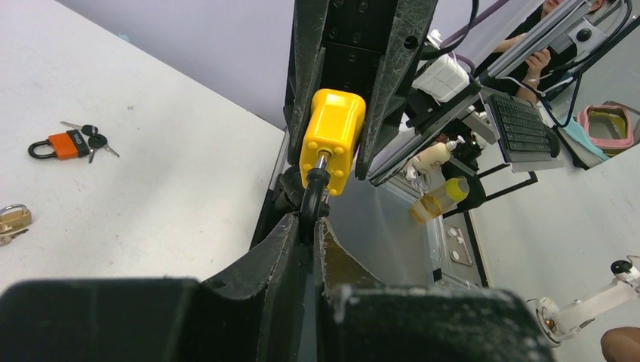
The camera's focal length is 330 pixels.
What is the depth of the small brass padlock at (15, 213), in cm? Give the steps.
Actual size ≈ 3.6 cm
Edges: (15, 204), (15, 231)
Size in the image = 231 − 204 = 27 px
Distance = focal length × actual size ÷ size in the image = 330 × 3.6 ÷ 27 = 44.0 cm
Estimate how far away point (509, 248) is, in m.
2.38
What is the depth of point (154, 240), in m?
0.53
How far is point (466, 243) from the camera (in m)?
2.64
